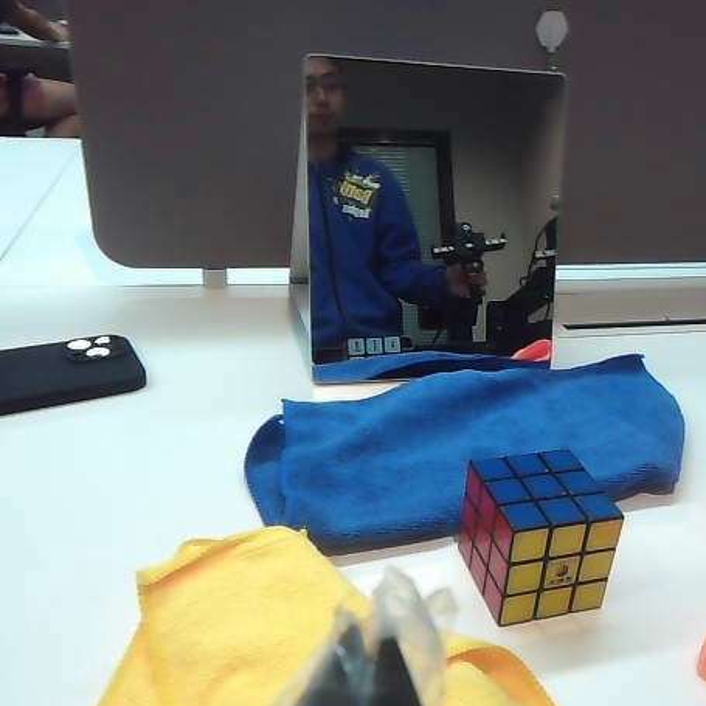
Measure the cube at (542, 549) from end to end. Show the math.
Actual size ~ 7.8 cm
Endpoints: (529, 454), (552, 615)
Apparent size = sqrt((552 - 529)**2 + (615 - 454)**2) = 163 px
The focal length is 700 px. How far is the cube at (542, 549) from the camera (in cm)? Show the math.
Distance = focal length * actual size / apparent size = 700 * 7.8 / 163 = 33.5 cm
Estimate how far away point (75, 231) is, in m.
0.805
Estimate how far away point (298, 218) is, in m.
0.608
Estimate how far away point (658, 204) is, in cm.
78.4
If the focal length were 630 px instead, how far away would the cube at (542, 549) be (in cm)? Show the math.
Distance = focal length * actual size / apparent size = 630 * 7.8 / 163 = 30.1 cm
